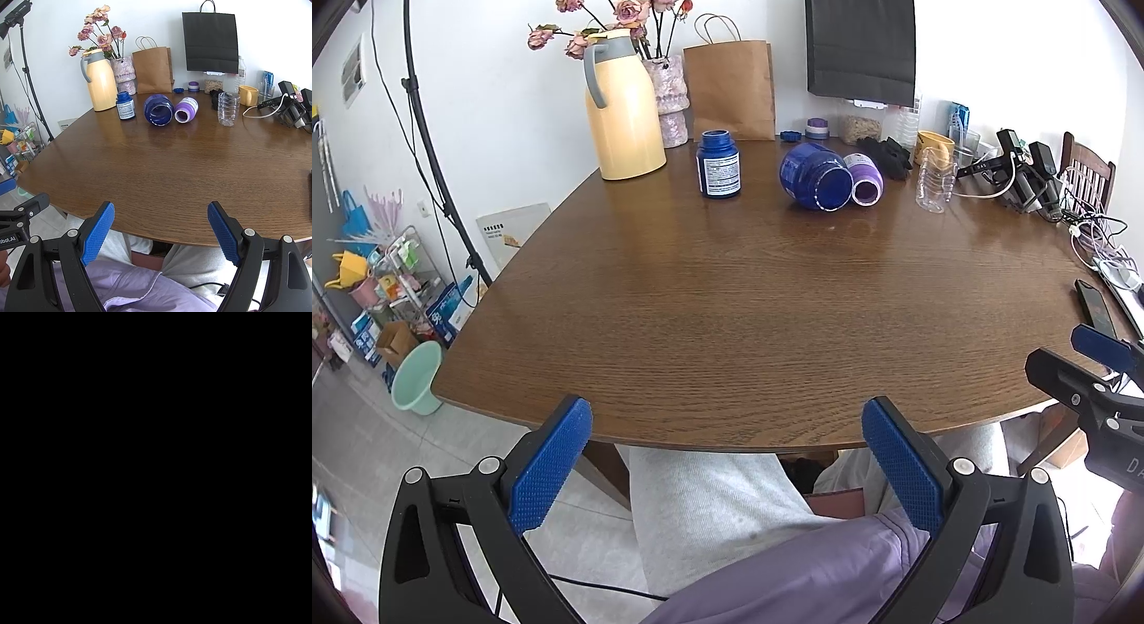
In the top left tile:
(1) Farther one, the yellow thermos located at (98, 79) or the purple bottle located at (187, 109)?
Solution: the yellow thermos
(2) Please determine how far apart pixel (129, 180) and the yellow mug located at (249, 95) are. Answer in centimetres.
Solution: Around 55.1cm, point to point.
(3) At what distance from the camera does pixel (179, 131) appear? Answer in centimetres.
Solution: 40.4cm, roughly.
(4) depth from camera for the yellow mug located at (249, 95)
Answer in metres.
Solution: Estimated at 0.474m.
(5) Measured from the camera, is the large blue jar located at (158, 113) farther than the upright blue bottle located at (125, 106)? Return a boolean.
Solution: False
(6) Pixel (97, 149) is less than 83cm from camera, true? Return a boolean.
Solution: True
